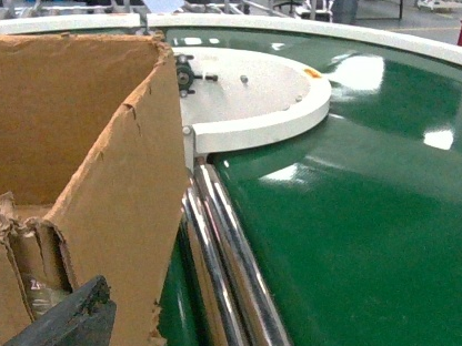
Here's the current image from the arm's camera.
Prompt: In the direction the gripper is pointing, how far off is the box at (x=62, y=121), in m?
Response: Approx. 0.36 m

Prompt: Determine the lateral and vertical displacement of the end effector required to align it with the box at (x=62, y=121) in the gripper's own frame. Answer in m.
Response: 0.22 m to the left; 0.10 m down

